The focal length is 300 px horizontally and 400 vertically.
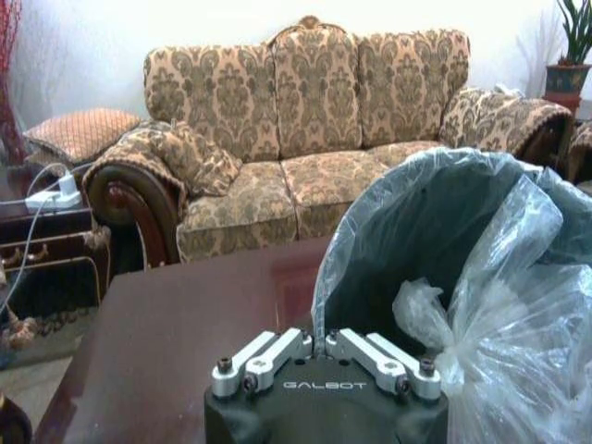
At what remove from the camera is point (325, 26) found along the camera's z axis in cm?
190.6

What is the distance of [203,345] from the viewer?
663mm

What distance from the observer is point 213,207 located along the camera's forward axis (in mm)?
1372

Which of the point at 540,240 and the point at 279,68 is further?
the point at 279,68

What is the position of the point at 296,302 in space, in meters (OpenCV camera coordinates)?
(-0.010, 0.145, 0.757)

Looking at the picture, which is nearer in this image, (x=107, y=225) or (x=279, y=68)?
(x=107, y=225)

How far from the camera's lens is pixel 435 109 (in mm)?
1973

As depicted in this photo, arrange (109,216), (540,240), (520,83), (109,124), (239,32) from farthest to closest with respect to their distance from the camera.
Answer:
(520,83)
(239,32)
(109,124)
(109,216)
(540,240)

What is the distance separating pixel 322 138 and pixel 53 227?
1415 millimetres

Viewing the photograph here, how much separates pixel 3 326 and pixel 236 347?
1.006m

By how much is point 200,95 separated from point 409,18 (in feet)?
5.005

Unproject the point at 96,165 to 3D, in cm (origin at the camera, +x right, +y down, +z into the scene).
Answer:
(-82.5, -18.2, 120.7)

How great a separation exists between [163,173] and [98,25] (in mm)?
1082

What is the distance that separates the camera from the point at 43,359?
1376mm

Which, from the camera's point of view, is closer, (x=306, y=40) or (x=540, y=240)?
(x=540, y=240)

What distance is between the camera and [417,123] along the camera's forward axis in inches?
77.31

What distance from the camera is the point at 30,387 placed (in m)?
1.275

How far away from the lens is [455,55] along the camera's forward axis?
1934mm

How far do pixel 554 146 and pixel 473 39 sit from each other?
1.055m

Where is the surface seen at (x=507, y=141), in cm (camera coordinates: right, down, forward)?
(106.9, -32.6, 154.2)

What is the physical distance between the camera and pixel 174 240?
134.7 centimetres

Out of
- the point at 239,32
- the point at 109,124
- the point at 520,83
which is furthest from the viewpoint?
the point at 520,83

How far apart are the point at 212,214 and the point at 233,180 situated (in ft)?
0.899
